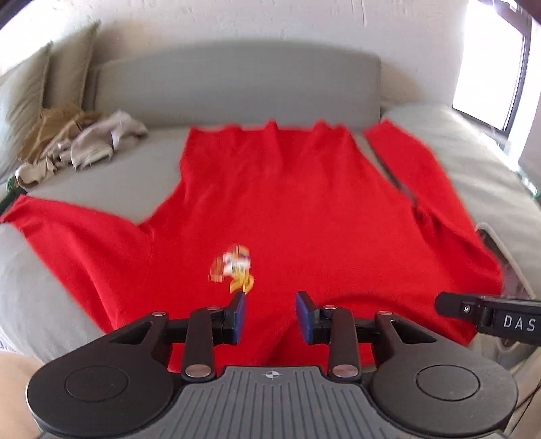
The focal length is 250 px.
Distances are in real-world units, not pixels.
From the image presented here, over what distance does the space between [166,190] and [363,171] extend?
313 millimetres

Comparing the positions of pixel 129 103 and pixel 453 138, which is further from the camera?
pixel 129 103

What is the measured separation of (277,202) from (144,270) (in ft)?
0.586

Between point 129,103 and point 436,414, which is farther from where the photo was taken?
point 129,103

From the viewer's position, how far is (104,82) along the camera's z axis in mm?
527

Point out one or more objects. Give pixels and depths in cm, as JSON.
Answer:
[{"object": "grey sofa", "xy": [237, 81], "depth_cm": 53.9}, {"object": "small printed logo", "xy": [233, 267], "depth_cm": 21.6}]

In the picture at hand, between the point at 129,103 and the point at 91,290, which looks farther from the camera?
the point at 129,103

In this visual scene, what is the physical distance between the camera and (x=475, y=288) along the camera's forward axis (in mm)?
212

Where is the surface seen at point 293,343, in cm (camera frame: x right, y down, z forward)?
(1.4, 7.7, 16.8)

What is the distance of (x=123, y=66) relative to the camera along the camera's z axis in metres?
0.511

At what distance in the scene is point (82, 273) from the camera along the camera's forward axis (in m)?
0.177

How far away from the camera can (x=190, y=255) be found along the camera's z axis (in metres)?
0.219

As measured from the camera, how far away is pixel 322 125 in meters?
0.509

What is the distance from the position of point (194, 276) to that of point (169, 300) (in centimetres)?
3.3

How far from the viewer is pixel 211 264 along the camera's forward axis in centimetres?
21.6

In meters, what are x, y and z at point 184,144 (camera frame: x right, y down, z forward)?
(-0.169, -0.175, 0.432)

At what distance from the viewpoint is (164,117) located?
0.575m

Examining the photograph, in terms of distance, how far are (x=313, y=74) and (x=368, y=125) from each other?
194 millimetres
